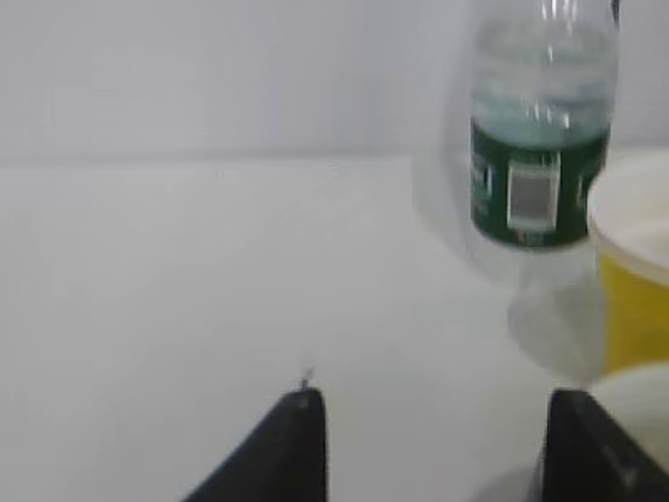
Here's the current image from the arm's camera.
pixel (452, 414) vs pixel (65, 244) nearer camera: pixel (452, 414)
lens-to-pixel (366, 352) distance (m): 0.339
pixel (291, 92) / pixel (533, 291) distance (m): 0.185
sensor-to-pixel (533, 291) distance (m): 0.361
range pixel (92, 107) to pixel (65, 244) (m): 0.095
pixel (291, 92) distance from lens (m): 0.462
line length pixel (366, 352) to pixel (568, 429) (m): 0.239
